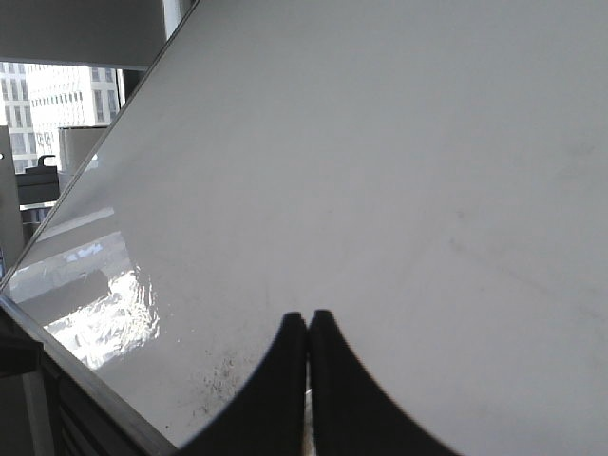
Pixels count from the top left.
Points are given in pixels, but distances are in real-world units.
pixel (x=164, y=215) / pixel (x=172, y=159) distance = 4 inches
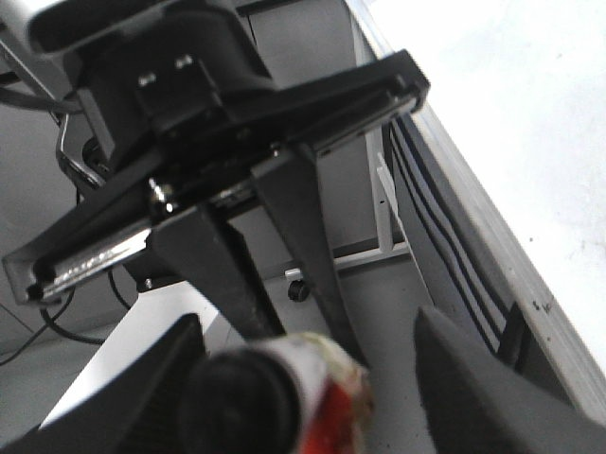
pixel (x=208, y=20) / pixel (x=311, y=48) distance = 32 inches
